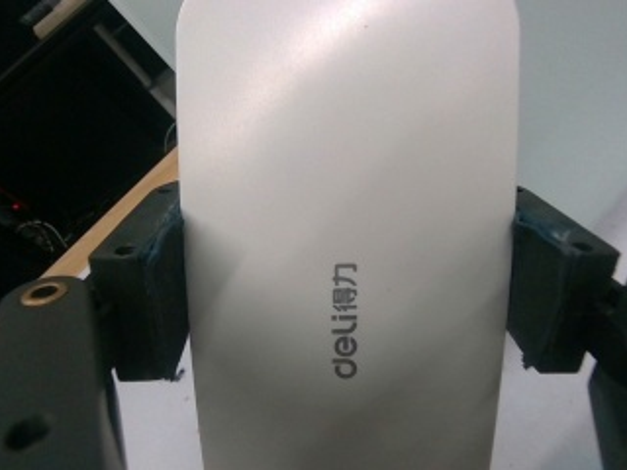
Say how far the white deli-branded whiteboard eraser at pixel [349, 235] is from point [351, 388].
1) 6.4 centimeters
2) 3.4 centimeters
2

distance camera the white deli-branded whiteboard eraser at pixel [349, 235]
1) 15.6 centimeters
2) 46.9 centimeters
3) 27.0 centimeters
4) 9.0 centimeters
4

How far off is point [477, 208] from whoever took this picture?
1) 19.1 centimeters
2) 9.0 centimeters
2

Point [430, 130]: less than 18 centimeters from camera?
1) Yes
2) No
1

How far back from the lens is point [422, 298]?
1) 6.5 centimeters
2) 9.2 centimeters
2

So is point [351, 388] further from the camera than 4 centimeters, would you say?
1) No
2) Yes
2

